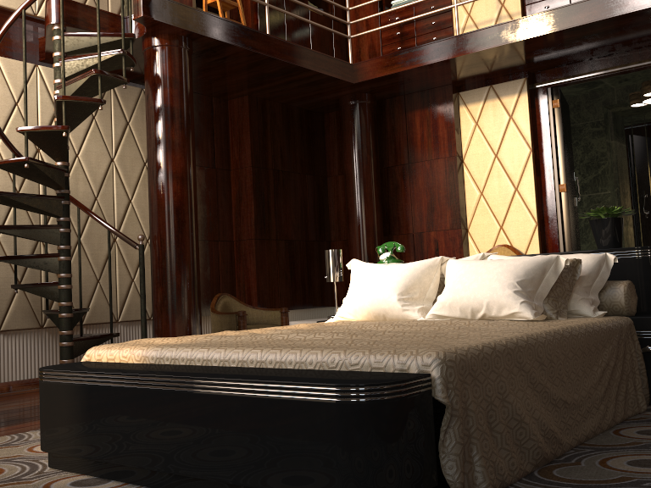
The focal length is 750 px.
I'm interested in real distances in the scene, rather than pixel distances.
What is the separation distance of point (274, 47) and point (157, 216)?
1567mm

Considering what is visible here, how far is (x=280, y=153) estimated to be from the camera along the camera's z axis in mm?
6554

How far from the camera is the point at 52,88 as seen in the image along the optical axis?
5.04m

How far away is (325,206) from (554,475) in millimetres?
5079

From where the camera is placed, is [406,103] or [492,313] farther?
[406,103]

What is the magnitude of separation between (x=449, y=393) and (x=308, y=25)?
543 centimetres

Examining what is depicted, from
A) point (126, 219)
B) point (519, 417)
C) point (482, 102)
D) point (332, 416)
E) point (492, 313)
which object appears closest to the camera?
point (332, 416)

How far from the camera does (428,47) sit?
18.8ft

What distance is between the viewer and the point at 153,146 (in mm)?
4691

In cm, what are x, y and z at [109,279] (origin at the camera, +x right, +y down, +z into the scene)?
(-139, 23, 479)

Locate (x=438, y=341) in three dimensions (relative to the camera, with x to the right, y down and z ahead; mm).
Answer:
(320, 275, 2154)

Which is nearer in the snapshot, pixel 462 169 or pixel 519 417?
pixel 519 417

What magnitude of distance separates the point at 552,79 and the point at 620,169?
178 cm

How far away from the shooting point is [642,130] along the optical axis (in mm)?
7339

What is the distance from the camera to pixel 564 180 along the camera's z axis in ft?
19.7

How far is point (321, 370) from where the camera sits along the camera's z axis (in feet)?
6.57

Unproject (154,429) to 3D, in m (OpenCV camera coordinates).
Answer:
(-0.47, 0.51, 2.08)

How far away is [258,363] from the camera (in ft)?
7.14

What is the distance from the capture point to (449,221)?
20.7 feet

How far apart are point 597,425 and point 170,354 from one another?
1.44m

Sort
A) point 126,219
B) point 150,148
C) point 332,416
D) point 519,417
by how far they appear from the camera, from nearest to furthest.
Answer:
1. point 332,416
2. point 519,417
3. point 150,148
4. point 126,219

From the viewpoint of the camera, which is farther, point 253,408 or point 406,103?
point 406,103

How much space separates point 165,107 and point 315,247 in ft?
8.32
